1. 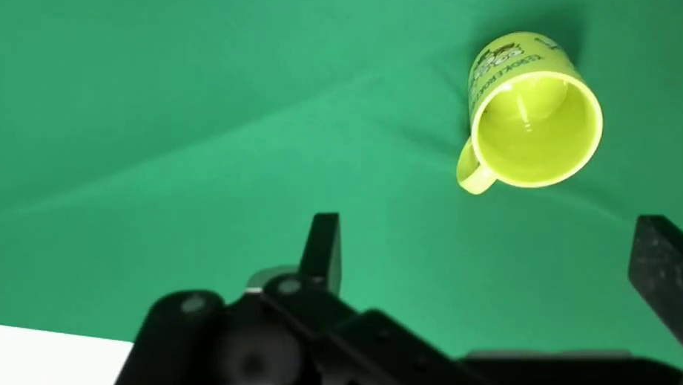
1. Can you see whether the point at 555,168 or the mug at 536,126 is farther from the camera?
The mug at 536,126.
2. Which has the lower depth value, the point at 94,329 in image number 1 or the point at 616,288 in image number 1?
The point at 616,288 in image number 1.
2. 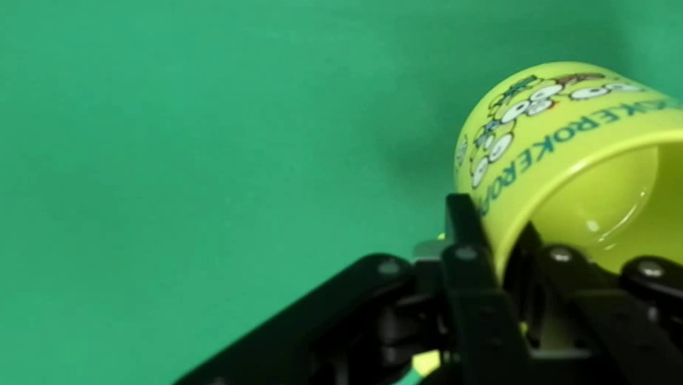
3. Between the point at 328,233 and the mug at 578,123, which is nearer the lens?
The mug at 578,123.
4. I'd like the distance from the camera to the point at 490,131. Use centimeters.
Approx. 16.7 cm.
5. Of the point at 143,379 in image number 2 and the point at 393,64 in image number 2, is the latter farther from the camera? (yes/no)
No.
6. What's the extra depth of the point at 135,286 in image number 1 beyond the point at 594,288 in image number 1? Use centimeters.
Approx. 9.1 cm.
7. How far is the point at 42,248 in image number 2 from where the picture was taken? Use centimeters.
Approx. 31.9 cm.
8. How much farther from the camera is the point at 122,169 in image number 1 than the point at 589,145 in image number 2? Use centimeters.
41.8 cm.
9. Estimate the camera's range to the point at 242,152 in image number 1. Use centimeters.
Approx. 51.3 cm.
